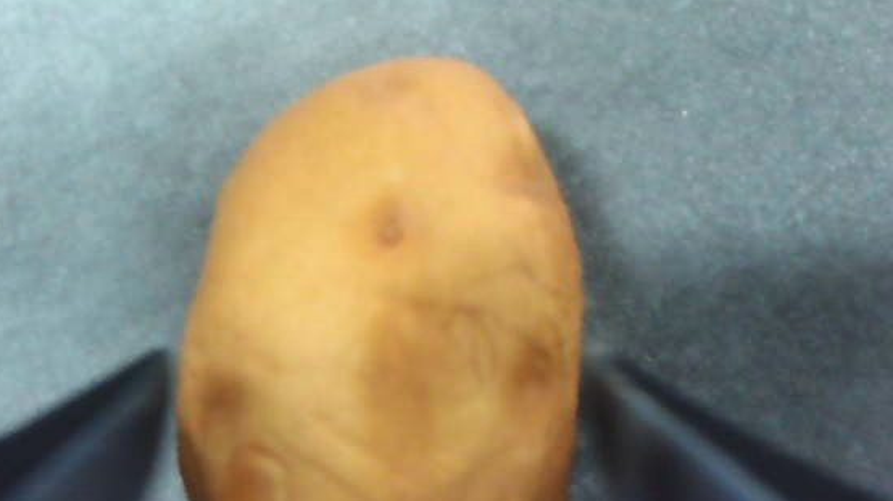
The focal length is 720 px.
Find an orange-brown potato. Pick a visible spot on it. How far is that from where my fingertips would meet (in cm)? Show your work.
Where the fingertips would meet: at (389, 365), depth: about 13.4 cm
Orange-brown potato: at (377, 322), depth: about 8.7 cm
Forward = object depth - fingertip depth = 8.7 - 13.4 = -4.7 cm
Right of the fingertips: about -0.1 cm
Down from the fingertips: about -1.4 cm
Distance = sqrt(forward^2 + right^2 + down^2) = sqrt((-4.7)^2 + (-0.1)^2 + (-1.4)^2) = 4.9 cm
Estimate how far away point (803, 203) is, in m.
0.127
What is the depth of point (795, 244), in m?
0.126
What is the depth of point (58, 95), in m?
0.155
